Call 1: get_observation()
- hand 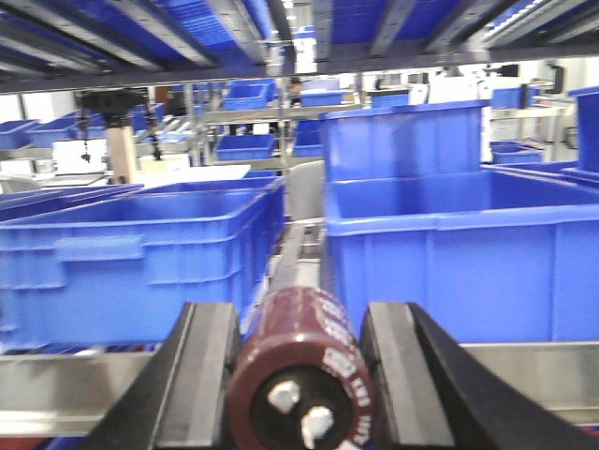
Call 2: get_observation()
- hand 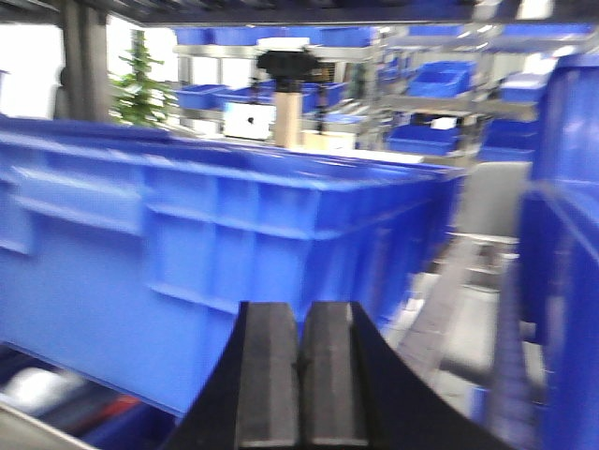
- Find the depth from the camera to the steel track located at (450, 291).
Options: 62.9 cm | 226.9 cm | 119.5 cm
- 62.9 cm
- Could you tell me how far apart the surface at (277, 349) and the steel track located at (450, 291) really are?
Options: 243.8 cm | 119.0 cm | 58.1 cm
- 58.1 cm
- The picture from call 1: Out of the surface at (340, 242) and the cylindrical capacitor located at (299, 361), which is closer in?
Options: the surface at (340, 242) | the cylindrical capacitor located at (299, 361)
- the cylindrical capacitor located at (299, 361)
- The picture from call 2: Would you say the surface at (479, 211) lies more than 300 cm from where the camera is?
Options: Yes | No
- No
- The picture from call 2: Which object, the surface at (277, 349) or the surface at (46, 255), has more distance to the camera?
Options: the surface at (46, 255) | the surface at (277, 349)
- the surface at (46, 255)
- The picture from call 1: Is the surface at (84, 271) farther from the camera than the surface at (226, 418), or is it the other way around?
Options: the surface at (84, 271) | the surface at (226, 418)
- the surface at (84, 271)
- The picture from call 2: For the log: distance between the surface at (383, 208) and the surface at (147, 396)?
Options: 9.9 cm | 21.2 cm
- 21.2 cm
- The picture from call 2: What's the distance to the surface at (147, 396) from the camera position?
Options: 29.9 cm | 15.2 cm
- 29.9 cm
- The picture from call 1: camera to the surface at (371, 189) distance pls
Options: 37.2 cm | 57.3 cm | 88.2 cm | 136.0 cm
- 88.2 cm
